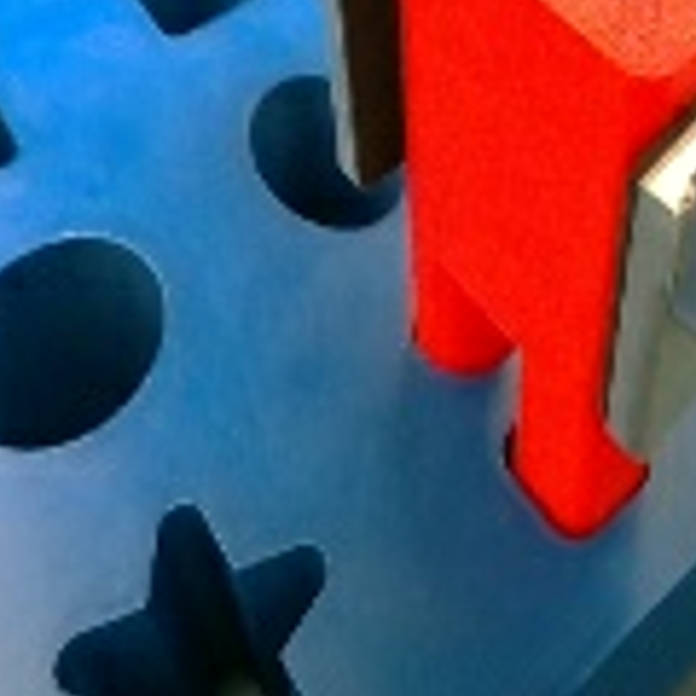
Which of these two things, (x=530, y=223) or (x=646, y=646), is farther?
(x=646, y=646)

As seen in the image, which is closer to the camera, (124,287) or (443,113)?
(443,113)

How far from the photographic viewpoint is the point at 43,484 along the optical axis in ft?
0.574

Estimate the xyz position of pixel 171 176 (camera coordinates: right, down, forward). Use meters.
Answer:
(-0.039, -0.029, 0.215)

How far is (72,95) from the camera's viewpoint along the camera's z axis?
23.1 centimetres

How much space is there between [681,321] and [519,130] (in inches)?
1.17

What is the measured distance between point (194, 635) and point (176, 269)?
0.190ft

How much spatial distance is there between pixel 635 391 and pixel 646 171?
0.025m

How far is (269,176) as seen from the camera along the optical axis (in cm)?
23.3

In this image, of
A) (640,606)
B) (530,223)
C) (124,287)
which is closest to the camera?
(530,223)

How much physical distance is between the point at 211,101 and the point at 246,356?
63 mm

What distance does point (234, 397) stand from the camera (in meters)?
0.180

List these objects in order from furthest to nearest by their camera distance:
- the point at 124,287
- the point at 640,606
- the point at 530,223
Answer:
1. the point at 124,287
2. the point at 640,606
3. the point at 530,223

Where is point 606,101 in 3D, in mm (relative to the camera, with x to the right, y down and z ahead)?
(31, -22, 106)

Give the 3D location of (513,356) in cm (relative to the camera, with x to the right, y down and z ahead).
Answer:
(3.3, 0.1, 17.6)

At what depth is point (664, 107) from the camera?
0.104 m

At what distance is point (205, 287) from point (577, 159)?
0.333ft

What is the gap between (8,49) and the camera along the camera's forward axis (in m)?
0.240

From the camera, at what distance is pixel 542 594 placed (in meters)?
0.151

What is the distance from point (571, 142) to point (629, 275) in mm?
15

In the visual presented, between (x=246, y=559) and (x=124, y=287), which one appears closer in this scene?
(x=246, y=559)

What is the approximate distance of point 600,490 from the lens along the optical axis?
148 mm

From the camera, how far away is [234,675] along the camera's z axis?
19.4 cm
